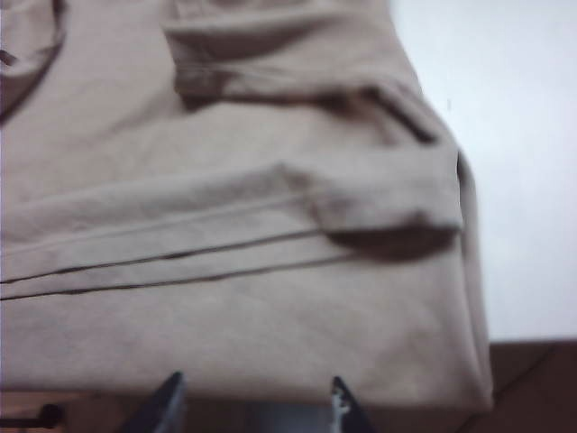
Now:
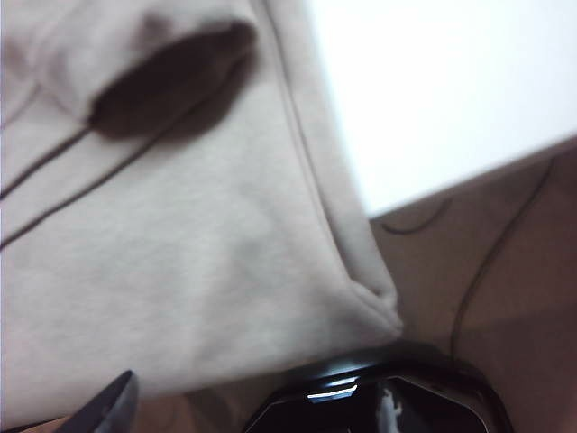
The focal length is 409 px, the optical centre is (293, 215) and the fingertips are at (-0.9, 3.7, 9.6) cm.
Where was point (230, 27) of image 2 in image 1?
[454, 228]
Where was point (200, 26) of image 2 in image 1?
[443, 225]
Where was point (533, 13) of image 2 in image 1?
out of view
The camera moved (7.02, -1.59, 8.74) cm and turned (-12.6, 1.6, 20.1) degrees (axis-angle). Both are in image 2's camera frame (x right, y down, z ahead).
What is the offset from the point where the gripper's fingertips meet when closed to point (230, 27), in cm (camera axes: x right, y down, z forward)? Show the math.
Match in image 1: (454, 228)
Lens distortion: small
Without the rotation = (454, 228) rotated by (12.6, -1.6, -20.1) degrees = (425, 83)
Shift in x = 425 - 230 = 195 px
Pixels from centre = 425 - 293 = 132 px
Depth = (focal length × move right - pixels from centre × move ahead) / shift = (409 × 7.02 - 132 × 8.74) / 195 = (2871.18 - 1153.68) / 195 = 1717.5 / 195 = 8.8 cm
Right of the camera = (x - centre x) × depth / focal length = (230 - 293) × 8.8 / 409 = -1.4 cm
Down from the camera = (y - centre y) × depth / focal length = (27 - 215) × 8.8 / 409 = -4.0 cm
Offset = (right, down, depth) - fingertips = (-1.4, -4.0, 8.8) - (-0.9, 3.7, 9.6) = (-0.5, -7.7, -0.8) cm
Is that point where the fingertips would close? no
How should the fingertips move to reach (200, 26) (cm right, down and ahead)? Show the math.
Match in image 1: (443, 225)
Lens distortion: small
Without the rotation = (443, 225) rotated by (12.6, -1.6, -20.1) degrees = (413, 84)
Shift in x = 413 - 200 = 213 px
Pixels from centre = 413 - 293 = 120 px
Depth = (focal length × move right - pixels from centre × move ahead) / shift = (409 × 7.02 - 120 × 8.74) / 213 = (2871.18 - 1048.8) / 213 = 1822.38 / 213 = 8.6 cm
Right of the camera = (x - centre x) × depth / focal length = (200 - 293) × 8.6 / 409 = -2.0 cm
Down from the camera = (y - centre y) × depth / focal length = (26 - 215) × 8.6 / 409 = -4.0 cm
Offset = (right, down, depth) - fingertips = (-2.0, -4.0, 8.6) - (-0.9, 3.7, 9.6) = (-1.1, -7.7, -1.0) cm
Is that point where the fingertips would close? no
